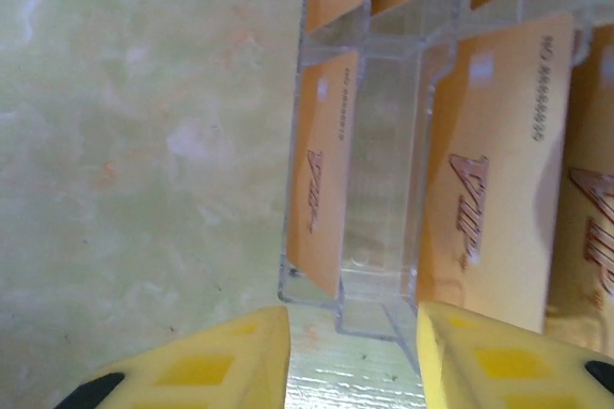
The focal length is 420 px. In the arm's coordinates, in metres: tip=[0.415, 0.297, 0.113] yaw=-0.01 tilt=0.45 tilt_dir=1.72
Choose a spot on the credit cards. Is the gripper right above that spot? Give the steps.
Credit cards: pixel (502, 181)
Spot straight below the gripper: (367, 241)
Gap right in the image ≈ 0.039 m
Gap up in the image ≈ 0.030 m
Image right, in the arm's axes = (cos(yaw), sin(yaw)) = (cos(-0.01), sin(-0.01)) = (1.000, -0.010)
Image up, in the arm's axes = (-sin(yaw), cos(yaw)) = (0.010, 1.000)
Move = gap right · image right + gap up · image up = 0.039 · (1.000, -0.010) + 0.030 · (0.010, 1.000) = (0.039, 0.030) m
Goal = tip + move = (0.415, 0.297) + (0.039, 0.030) = (0.454, 0.327) m
Length of the move = √(0.039² + 0.030²) = 0.049 m
Lined up (within 0.02 m)? 0.049 ≥ 0.02, so no
